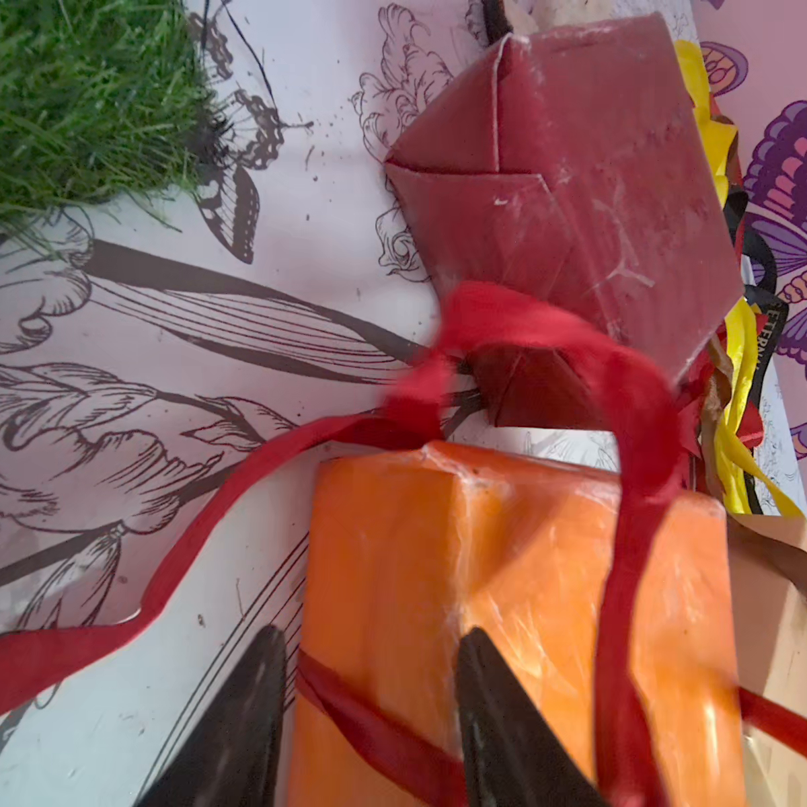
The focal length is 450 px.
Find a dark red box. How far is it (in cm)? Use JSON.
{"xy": [551, 175], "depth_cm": 15.2}
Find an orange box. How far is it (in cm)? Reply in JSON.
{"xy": [457, 536], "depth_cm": 10.1}
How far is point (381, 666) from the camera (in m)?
0.112
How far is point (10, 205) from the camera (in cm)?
11.5
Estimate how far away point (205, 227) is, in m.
0.156
